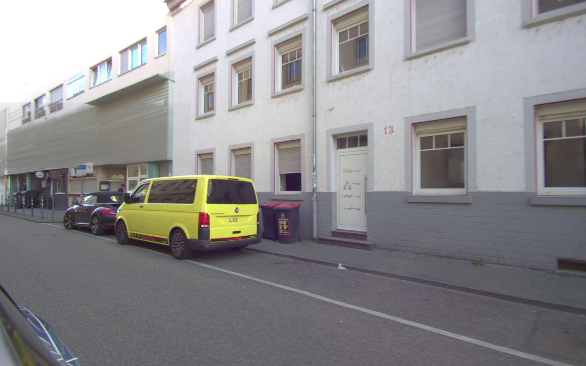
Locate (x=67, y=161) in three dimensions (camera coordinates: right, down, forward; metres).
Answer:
(-14.99, -1.38, 20.68)

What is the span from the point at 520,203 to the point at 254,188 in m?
5.49

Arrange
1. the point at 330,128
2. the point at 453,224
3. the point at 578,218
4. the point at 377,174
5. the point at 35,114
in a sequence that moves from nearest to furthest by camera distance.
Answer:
1. the point at 578,218
2. the point at 453,224
3. the point at 377,174
4. the point at 330,128
5. the point at 35,114

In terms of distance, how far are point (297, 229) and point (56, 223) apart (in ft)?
42.7

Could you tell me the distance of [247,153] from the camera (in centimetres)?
1086

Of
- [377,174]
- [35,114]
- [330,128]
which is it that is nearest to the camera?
[377,174]

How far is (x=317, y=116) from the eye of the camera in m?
8.63

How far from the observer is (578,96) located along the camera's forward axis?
5.09 metres

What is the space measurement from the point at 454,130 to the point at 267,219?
526 cm

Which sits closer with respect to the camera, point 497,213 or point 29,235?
point 497,213

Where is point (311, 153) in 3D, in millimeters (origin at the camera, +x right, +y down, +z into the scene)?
(649, -791, 8746)

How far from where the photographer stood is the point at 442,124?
6664 millimetres

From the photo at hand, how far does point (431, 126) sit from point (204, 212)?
5.32 m

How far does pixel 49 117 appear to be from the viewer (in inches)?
930

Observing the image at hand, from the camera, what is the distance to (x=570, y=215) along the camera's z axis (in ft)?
16.7

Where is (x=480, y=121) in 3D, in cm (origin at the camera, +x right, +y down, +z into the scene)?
(379, -117, 601)

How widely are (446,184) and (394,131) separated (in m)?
1.61

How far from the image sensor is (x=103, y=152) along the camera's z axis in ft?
57.4

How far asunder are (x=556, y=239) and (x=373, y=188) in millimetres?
3479

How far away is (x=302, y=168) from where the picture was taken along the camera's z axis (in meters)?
9.21

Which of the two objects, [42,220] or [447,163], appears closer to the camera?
[447,163]

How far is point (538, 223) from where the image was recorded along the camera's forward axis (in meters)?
5.37

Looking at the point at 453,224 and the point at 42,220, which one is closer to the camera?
the point at 453,224
